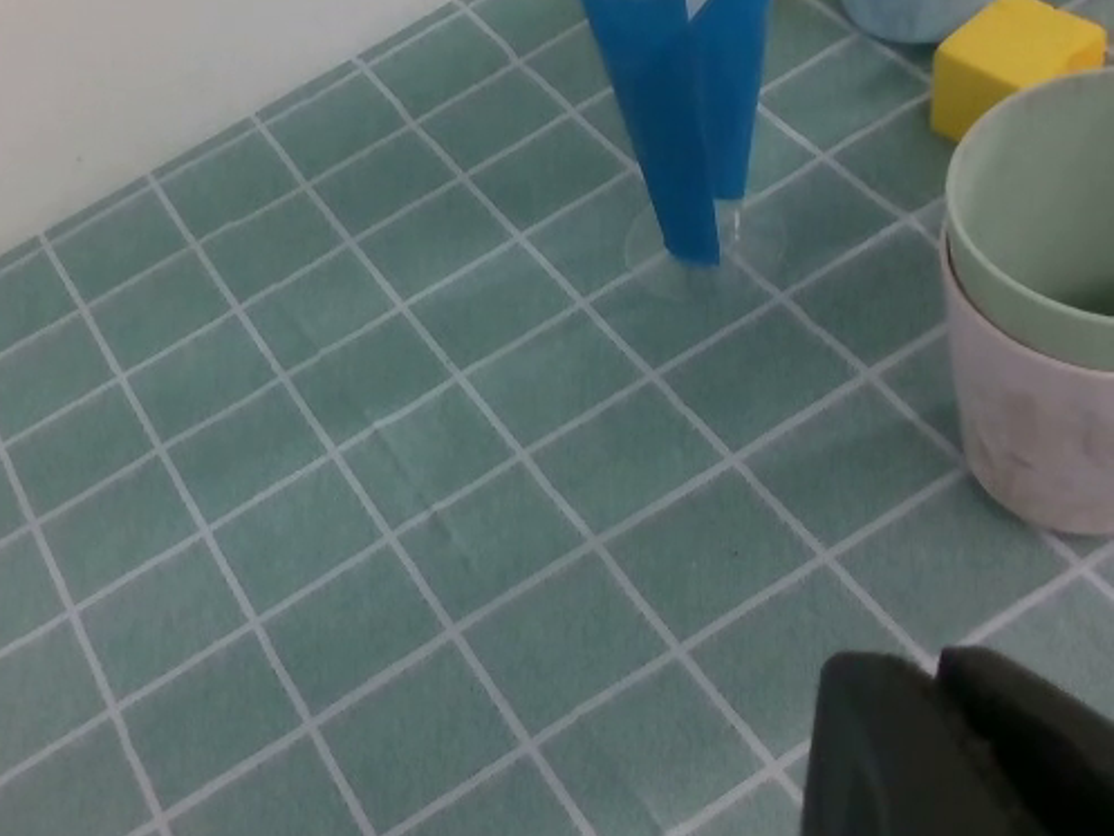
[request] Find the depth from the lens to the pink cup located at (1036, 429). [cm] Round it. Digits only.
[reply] 32
